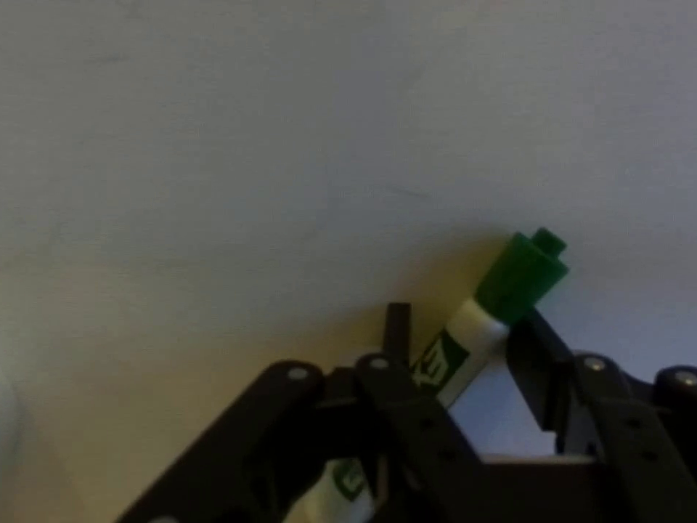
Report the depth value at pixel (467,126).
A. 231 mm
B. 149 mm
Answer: B
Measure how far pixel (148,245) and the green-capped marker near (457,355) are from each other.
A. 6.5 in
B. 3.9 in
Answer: B
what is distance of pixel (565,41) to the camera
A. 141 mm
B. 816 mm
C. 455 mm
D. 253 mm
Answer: A
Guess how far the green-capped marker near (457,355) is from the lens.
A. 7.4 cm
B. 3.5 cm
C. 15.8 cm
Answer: C
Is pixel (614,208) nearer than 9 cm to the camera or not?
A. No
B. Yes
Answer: A
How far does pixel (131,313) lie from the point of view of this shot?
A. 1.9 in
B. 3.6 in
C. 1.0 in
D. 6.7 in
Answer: D
